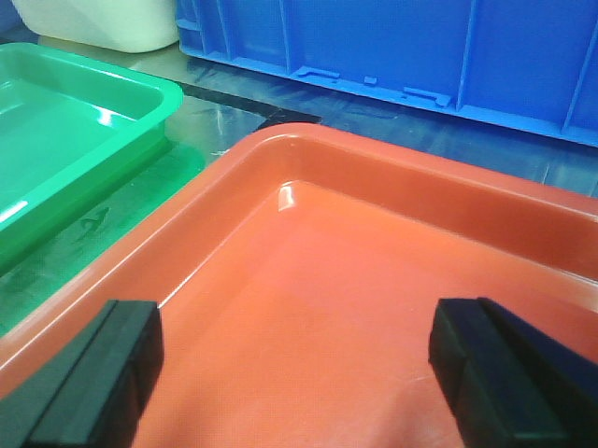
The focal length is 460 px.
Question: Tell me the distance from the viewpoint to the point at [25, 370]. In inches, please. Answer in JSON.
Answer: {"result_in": 7.4}

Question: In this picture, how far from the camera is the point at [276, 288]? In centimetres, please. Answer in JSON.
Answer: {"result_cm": 23.2}

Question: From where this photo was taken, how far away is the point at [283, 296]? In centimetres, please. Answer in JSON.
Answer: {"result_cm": 22.8}

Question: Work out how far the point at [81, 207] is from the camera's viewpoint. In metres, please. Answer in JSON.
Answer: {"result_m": 0.292}

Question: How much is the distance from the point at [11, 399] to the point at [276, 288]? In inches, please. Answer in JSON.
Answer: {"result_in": 6.3}

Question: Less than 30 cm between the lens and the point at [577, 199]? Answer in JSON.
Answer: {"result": true}

